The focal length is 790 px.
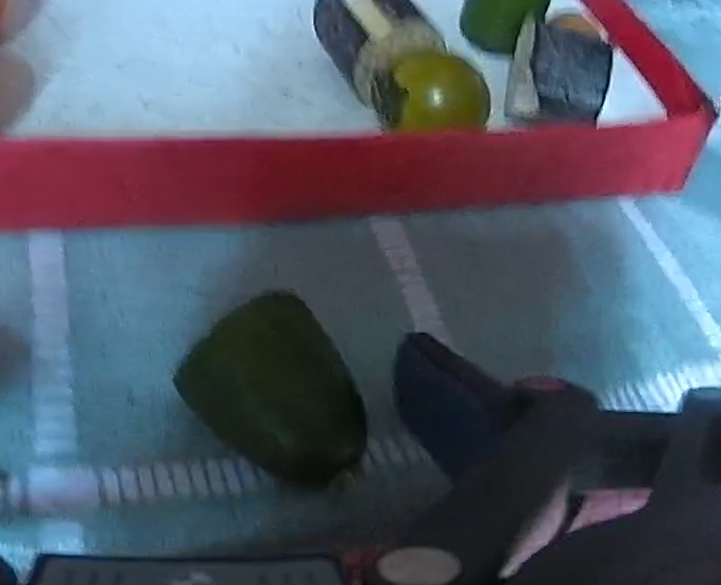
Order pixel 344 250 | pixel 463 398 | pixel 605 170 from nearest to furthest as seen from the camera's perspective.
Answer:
pixel 463 398 < pixel 344 250 < pixel 605 170

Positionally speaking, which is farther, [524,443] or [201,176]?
[201,176]

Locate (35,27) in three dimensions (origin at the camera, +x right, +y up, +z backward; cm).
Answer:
(-11.0, 8.9, -24.0)

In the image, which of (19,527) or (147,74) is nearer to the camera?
(19,527)

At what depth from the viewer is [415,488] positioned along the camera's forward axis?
162mm

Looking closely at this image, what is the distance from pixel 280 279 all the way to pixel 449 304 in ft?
0.14

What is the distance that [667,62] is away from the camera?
0.850ft

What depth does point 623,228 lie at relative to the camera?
0.24m

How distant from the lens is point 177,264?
0.620 feet

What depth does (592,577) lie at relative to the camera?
6.6 centimetres

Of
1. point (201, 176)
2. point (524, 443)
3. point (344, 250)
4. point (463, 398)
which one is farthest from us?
point (344, 250)

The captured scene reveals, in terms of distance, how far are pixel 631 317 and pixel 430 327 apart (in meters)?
0.06

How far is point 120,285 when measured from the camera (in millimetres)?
180

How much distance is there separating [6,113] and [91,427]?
4.26 inches

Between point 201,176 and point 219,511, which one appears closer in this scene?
point 219,511

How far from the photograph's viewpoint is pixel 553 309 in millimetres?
210

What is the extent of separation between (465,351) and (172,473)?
78mm

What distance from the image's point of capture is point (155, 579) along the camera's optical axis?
0.209 feet

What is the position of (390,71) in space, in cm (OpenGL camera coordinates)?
(1.0, 6.4, -22.4)

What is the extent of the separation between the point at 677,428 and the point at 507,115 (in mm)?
180

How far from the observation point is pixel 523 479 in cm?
8.4

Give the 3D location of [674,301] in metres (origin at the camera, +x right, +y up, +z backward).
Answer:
(0.094, -0.006, -0.223)

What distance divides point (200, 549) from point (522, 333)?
0.326 ft
